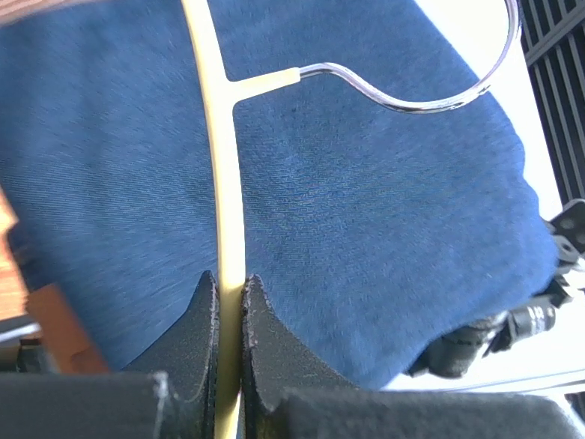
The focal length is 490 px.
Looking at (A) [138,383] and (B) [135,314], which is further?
(B) [135,314]

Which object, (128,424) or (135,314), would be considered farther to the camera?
(135,314)

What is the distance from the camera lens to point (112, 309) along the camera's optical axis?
0.208 m

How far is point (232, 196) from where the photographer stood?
13.0 cm

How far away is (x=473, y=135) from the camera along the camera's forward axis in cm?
29.9

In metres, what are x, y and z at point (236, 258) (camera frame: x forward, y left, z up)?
(0.130, 0.015, -0.010)

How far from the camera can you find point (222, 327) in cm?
10.1

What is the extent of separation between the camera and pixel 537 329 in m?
0.430

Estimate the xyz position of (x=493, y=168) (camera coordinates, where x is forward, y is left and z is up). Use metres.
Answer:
(0.300, -0.117, 0.030)

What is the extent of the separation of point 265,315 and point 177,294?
0.388 feet

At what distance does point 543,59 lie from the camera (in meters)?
3.049

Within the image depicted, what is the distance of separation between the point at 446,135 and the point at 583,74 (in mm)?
2896

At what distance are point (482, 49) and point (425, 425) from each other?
3.220 feet

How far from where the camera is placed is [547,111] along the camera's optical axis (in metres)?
3.160

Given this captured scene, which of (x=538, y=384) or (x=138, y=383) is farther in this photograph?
(x=538, y=384)

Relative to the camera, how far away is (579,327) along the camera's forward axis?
2.966 feet

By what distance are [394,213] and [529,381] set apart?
0.771 metres

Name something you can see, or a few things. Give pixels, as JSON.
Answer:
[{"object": "hanger", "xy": [226, 150]}]
